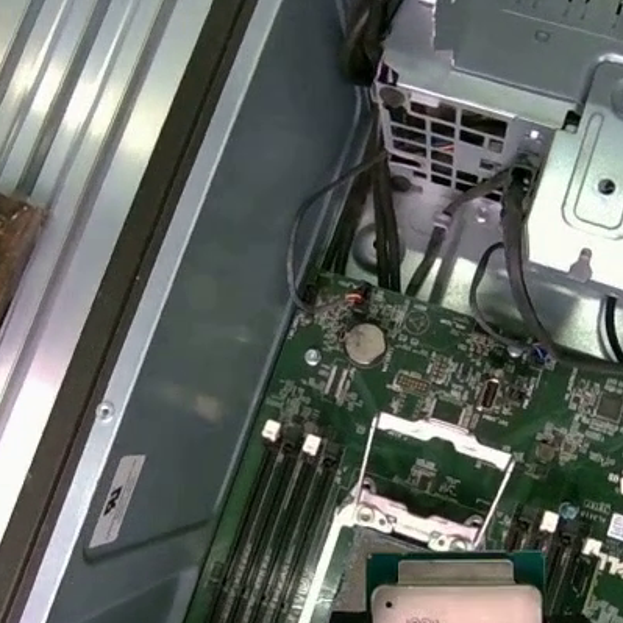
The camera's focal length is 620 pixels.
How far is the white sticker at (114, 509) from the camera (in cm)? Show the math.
Real size ≈ 3.0 cm
Endpoints: (102, 543), (133, 456)
Apparent size = √((133 - 102)² + (543 - 456)²) = 92 px
Distance from the camera = focal length × real size / apparent size = 620 × 3.0 / 92 = 20.2 cm
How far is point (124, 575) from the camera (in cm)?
22.1
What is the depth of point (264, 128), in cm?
20.3
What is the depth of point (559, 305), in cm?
32.1
